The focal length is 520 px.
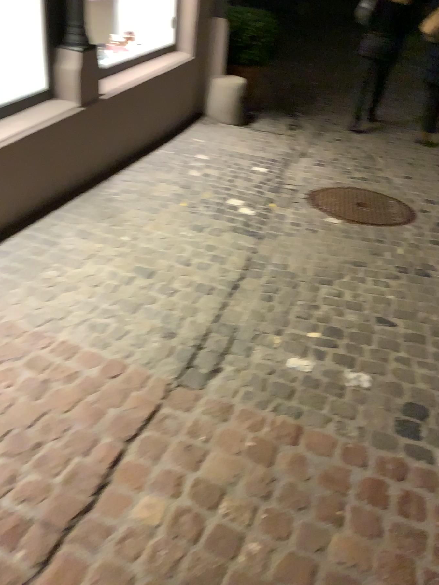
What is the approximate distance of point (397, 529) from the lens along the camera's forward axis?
4.61 ft

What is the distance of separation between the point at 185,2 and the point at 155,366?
3.85m

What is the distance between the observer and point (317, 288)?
252cm

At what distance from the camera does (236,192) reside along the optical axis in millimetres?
3550

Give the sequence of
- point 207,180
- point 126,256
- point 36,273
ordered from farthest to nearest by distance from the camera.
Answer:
1. point 207,180
2. point 126,256
3. point 36,273

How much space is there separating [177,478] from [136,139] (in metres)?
2.99

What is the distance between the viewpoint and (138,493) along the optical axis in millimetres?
1439

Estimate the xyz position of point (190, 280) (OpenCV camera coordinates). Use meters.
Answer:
(-0.14, -0.06, 2.46)

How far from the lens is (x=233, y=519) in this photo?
4.54ft

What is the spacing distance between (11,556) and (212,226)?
2101 millimetres

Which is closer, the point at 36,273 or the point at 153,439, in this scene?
the point at 153,439

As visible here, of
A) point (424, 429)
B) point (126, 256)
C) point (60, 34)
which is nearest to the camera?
point (424, 429)

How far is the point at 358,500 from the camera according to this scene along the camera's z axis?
1.47 m

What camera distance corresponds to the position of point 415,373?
1996mm

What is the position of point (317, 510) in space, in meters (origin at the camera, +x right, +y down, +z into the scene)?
(0.27, 0.60, 1.44)

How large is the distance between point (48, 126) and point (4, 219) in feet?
1.85

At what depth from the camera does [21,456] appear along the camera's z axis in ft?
4.85

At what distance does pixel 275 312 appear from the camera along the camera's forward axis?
2300 mm

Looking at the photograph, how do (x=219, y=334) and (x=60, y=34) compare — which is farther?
(x=60, y=34)

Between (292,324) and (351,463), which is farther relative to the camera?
(292,324)

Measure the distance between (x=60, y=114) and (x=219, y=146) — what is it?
187 cm

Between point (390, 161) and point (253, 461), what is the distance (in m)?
3.87

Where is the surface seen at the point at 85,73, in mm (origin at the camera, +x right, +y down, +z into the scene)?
(-790, -1291, 2992)
